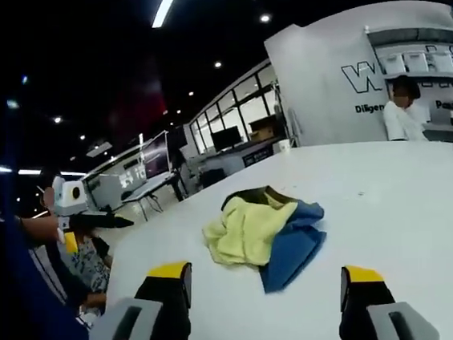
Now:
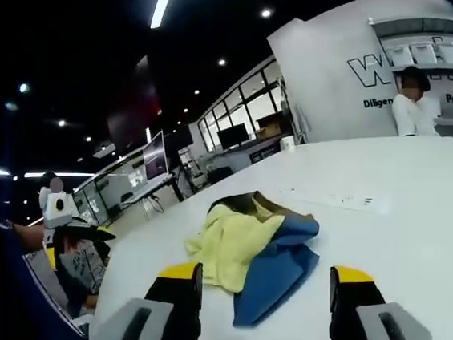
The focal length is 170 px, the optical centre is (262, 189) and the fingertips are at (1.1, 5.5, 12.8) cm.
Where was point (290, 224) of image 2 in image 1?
[302, 209]
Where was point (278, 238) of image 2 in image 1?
[293, 220]
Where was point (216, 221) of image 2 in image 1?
[235, 211]
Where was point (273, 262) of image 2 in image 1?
[291, 238]
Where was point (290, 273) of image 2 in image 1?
[306, 246]
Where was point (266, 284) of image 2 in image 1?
[288, 255]
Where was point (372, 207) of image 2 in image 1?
[366, 199]
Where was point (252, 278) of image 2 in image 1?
[276, 251]
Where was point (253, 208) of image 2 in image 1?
[265, 200]
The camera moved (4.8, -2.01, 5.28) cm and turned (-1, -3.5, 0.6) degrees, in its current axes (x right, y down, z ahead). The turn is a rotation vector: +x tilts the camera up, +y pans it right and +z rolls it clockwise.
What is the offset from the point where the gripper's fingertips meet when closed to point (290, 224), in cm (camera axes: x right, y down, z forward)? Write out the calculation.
In image 1: (302, 209)
Lens distortion: small
With the camera's turn undone = (302, 209) rotated by (1, 3.5, -0.6) degrees = (313, 206)
Parallax in x = 313 - 290 = 23 px
Pixels from centre = 313 - 262 = 51 px
Depth = (focal length × move right - pixels from centre × move ahead) / parallax = (170 × 4.8 - 51 × 5.28) / 23 = (816 - 269.28) / 23 = 546.72 / 23 = 23.8 cm
Right of the camera ≈ 4.1 cm
Down from the camera ≈ 5.0 cm
From the fingertips = (right, down, depth) - fingertips = (4.1, 5.0, 23.8) - (1.1, 5.5, 12.8) = (3.0, -0.5, 11.0) cm
Between the fingers? no
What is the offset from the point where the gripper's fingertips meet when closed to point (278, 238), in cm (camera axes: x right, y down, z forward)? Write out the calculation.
In image 1: (293, 220)
Lens distortion: small
With the camera's turn undone = (293, 220) rotated by (1, 3.5, -0.6) degrees = (304, 217)
Parallax in x = 304 - 278 = 26 px
Pixels from centre = 304 - 262 = 42 px
Depth = (focal length × move right - pixels from centre × move ahead) / parallax = (170 × 4.8 - 42 × 5.28) / 26 = (816 - 221.76) / 26 = 594.24 / 26 = 22.9 cm
Right of the camera = (x - centre x) × depth / focal length = (278 - 262) × 22.9 / 170 = 2.2 cm
Down from the camera = (y - centre y) × depth / focal length = (238 - 189) × 22.9 / 170 = 6.6 cm
From the fingertips = (right, down, depth) - fingertips = (2.2, 6.6, 22.9) - (1.1, 5.5, 12.8) = (1.1, 1.1, 10.1) cm
Between the fingers? no
